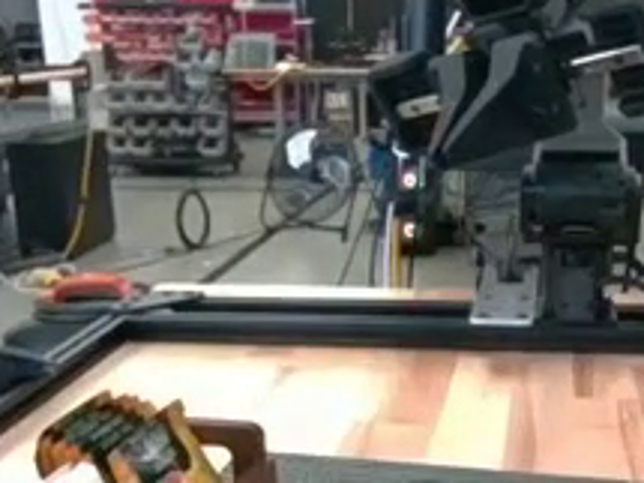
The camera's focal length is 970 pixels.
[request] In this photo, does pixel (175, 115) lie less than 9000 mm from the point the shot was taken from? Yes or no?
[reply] Yes.
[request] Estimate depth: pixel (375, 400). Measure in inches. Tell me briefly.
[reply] Pixel (375, 400) has a depth from the camera of 20.2 in.
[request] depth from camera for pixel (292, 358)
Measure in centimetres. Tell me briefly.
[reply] Looking through the camera, pixel (292, 358) is about 57.7 cm away.
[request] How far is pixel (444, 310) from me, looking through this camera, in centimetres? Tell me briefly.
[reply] Pixel (444, 310) is at a depth of 63.7 cm.
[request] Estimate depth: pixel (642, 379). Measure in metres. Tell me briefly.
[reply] Relative to the camera, pixel (642, 379) sits at a depth of 0.514 m.
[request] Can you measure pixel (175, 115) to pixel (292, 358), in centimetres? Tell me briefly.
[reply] Going straight from pixel (175, 115) to pixel (292, 358) covers 406.3 cm.
